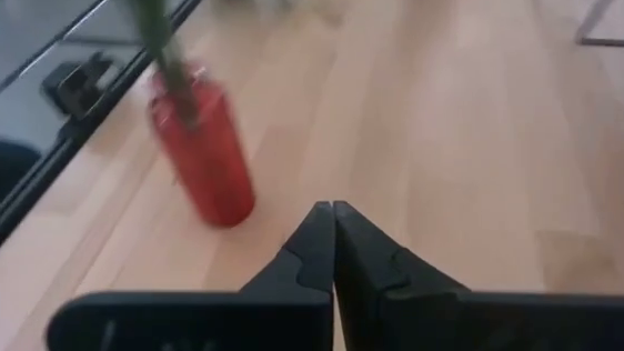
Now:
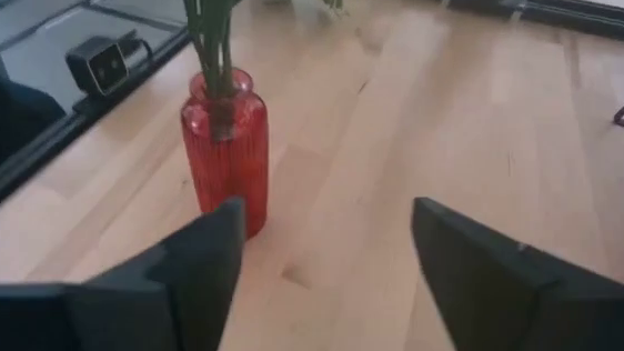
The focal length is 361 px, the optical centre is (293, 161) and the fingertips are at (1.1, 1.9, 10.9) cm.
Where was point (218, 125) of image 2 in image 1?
[185, 118]
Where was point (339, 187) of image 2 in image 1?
[319, 157]
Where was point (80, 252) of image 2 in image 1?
[91, 260]
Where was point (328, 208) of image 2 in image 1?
[312, 178]
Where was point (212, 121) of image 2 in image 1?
[177, 115]
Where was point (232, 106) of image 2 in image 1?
[191, 95]
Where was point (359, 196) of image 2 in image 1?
[338, 162]
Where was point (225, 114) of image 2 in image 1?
[188, 106]
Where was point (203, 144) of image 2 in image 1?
[175, 138]
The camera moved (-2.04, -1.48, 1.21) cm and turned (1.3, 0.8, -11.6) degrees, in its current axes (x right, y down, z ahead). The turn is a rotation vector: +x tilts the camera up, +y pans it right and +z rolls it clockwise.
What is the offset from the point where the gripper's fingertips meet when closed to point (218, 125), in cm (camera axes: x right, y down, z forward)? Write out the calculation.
Same point in image 1: (185, 118)
Lens distortion: small
Without the rotation = (185, 118) rotated by (-1.3, -0.8, 11.6) degrees = (190, 105)
Disparity in x = 190 − 218 = -28 px
Pixels from centre = 190 − 293 = -103 px
Depth = (focal length × move right − pixels from centre × move ahead) / disparity = (361 × (-2.04) − (-103) × 1.21) / (-28) = (-736.44 − (-124.63)) / (-28) = -611.81 / (-28) = 21.9 cm
Right of the camera = (x − centre x) × depth / focal length = (218 − 293) × 21.9 / 361 = -4.5 cm
Down from the camera = (y − centre y) × depth / focal length = (125 − 161) × 21.9 / 361 = -2.2 cm
Offset = (right, down, depth) − fingertips = (-4.5, -2.2, 21.9) − (1.1, 1.9, 10.9) = (-5.6, -4.1, 11.0) cm
Between the fingers? no
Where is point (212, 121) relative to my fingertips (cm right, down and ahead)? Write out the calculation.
Same point in image 1: (177, 115)
Lens distortion: small
Without the rotation = (177, 115) rotated by (-1.3, -0.8, 11.6) degrees = (183, 100)
Disparity in x = 183 − 212 = -29 px
Pixels from centre = 183 − 293 = -110 px
Depth = (focal length × move right − pixels from centre × move ahead) / disparity = (361 × (-2.04) − (-110) × 1.21) / (-29) = (-736.44 − (-133.1)) / (-29) = -603.34 / (-29) = 20.8 cm
Right of the camera = (x − centre x) × depth / focal length = (212 − 293) × 20.8 / 361 = -4.7 cm
Down from the camera = (y − centre y) × depth / focal length = (121 − 161) × 20.8 / 361 = -2.3 cm
Offset = (right, down, depth) − fingertips = (-4.7, -2.3, 20.8) − (1.1, 1.9, 10.9) = (-5.8, -4.2, 9.9) cm
Between the fingers? no
